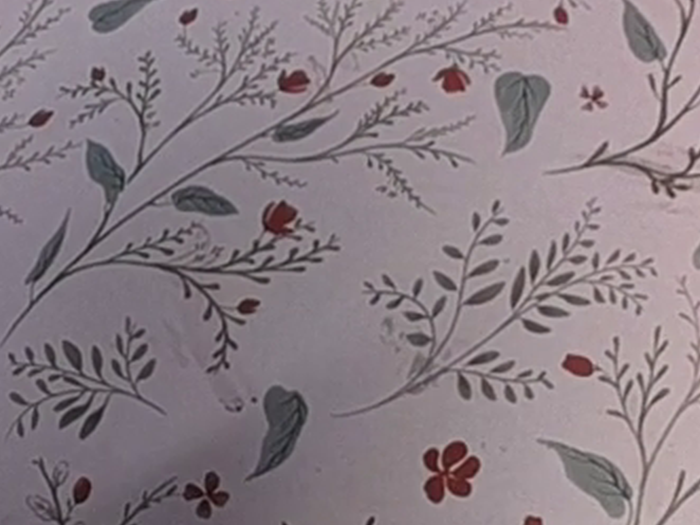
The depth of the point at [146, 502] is 0.195 m.
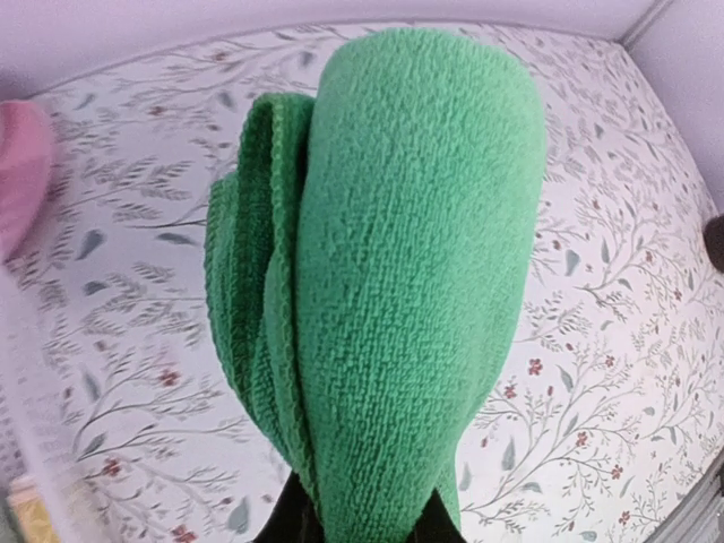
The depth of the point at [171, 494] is 0.232 m.
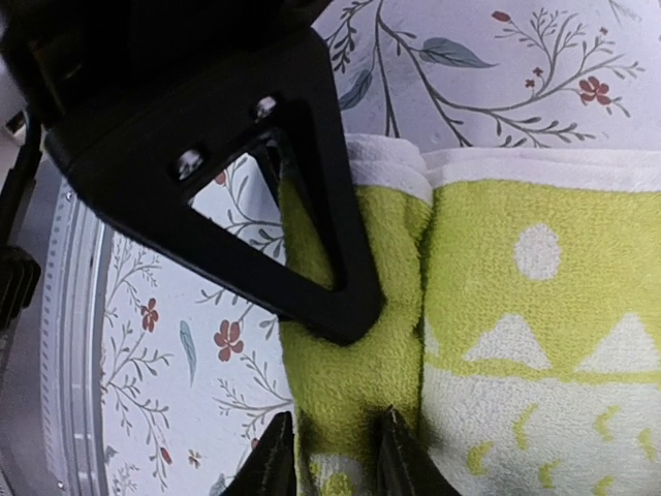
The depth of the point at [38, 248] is 0.290 m.
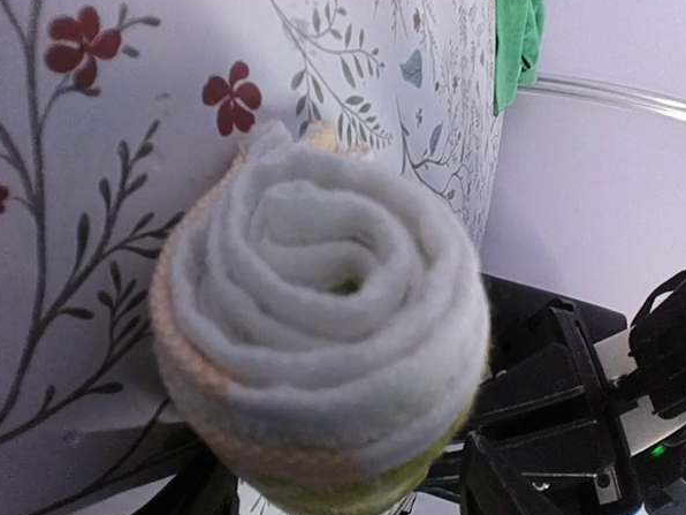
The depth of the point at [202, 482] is 0.073 m.
